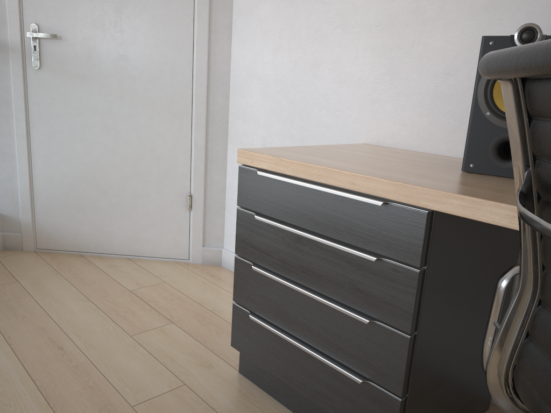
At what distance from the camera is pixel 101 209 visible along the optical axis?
2.50 metres

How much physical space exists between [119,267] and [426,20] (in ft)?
5.91

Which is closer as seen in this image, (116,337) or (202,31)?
(116,337)

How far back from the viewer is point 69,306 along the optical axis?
6.47ft

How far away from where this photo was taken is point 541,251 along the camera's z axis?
28.2 inches

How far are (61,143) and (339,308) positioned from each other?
187 centimetres

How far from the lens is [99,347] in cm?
169

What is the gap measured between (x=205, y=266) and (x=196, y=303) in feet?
1.46

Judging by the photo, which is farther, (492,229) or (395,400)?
(492,229)

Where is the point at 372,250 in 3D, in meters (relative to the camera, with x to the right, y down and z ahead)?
(0.22, 0.10, 1.07)

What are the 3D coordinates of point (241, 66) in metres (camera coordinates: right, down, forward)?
(-0.16, -0.66, 2.25)

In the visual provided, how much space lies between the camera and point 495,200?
0.87m

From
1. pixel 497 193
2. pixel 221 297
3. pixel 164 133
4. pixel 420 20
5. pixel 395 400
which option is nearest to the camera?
pixel 497 193

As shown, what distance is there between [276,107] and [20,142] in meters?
1.35

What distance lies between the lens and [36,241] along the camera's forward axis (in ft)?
8.42

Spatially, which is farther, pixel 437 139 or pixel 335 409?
pixel 437 139

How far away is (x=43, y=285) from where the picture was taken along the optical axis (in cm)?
216

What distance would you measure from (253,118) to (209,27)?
0.49 meters

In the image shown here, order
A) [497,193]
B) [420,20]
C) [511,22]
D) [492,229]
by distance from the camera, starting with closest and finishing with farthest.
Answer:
[497,193] < [492,229] < [511,22] < [420,20]

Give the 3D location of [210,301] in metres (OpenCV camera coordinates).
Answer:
(-0.29, 0.42, 2.11)

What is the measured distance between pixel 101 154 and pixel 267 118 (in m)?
0.90

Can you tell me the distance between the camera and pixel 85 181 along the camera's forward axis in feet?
8.11

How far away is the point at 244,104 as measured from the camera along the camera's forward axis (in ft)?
7.44
